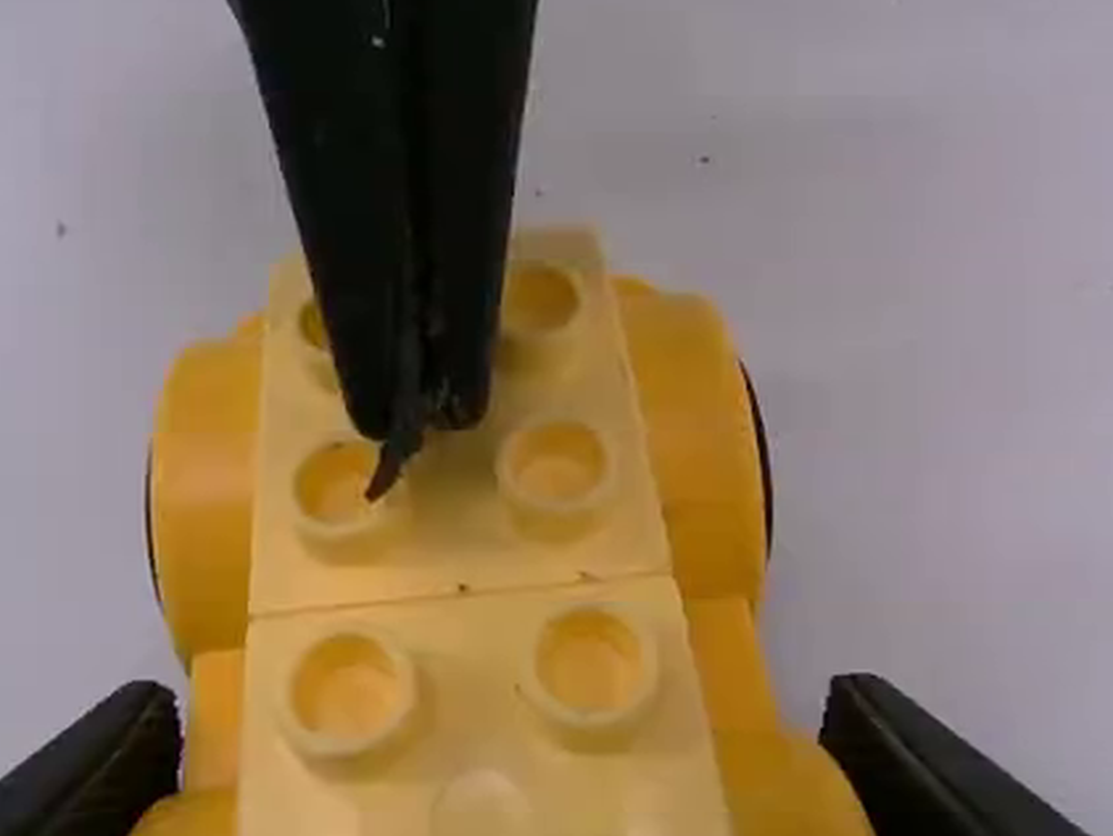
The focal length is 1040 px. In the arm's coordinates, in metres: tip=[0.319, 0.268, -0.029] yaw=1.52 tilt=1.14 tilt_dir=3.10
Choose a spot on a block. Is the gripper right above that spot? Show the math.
Block: at (481, 797)
Where the gripper would land: (511, 739)
Gap right in the picture ≈ -0.001 m
Gap up in the picture ≈ -0.012 m
Picture right, in the arm's axes = (cos(yaw), sin(yaw)) = (cos(1.52), sin(1.52)) = (0.051, 0.999)
Picture up, in the arm's axes = (-sin(yaw), cos(yaw)) = (-0.999, 0.051)
Move = gap right × picture right + gap up × picture up = -0.001 × (0.051, 0.999) + (-0.012) × (-0.999, 0.051) = (0.012, -0.002) m
Target = tip + move = (0.319, 0.268) + (0.012, -0.002) = (0.331, 0.266) m
Length of the move = √(0.012² + (-0.002)²) = 0.012 m
Lined up (within 0.02 m)? 0.012 < 0.02, so yes
